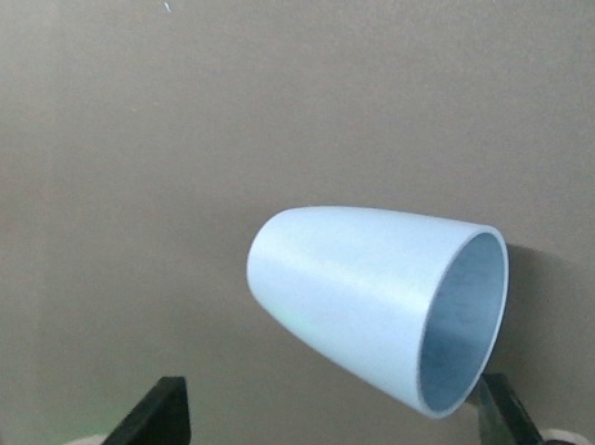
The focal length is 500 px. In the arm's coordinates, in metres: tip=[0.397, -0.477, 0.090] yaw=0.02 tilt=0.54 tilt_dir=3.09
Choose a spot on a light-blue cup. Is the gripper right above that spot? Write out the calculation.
Light-blue cup: pixel (396, 293)
Where the gripper would land: (375, 382)
Offset right in the picture: about 0.014 m
Offset up in the picture: about 0.036 m
Picture right, in the arm's axes = (cos(yaw), sin(yaw)) = (cos(0.02), sin(0.02)) = (1.000, 0.020)
Picture up, in the arm's axes = (-sin(yaw), cos(yaw)) = (-0.020, 1.000)
Move = offset right * picture right + offset up * picture up = 0.014 * (1.000, 0.020) + 0.036 * (-0.020, 1.000) = (0.013, 0.036) m
Target = tip + move = (0.397, -0.477) + (0.013, 0.036) = (0.410, -0.441) m
Length of the move = sqrt(0.013^2 + 0.036^2) = 0.038 m
Lined up (within 0.02 m)? 0.038 >= 0.02, so no
